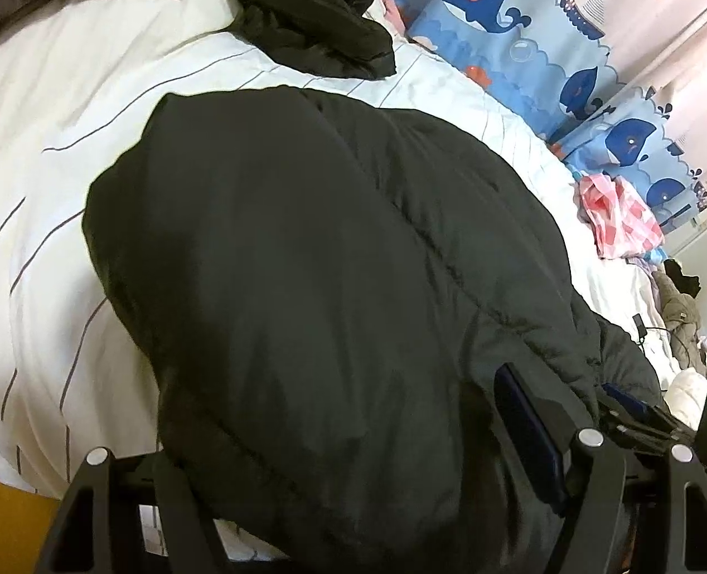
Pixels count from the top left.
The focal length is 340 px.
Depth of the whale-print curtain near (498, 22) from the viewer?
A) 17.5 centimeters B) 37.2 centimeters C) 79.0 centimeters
C

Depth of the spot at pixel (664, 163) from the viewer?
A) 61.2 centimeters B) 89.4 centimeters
B

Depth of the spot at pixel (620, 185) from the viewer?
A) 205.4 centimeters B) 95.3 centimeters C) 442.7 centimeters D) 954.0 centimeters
B

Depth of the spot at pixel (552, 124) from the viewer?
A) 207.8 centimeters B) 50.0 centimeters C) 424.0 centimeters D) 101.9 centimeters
D

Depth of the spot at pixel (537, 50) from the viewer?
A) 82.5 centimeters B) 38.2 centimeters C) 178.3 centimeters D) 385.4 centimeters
A

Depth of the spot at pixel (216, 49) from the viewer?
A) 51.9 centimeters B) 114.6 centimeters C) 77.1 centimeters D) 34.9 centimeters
D

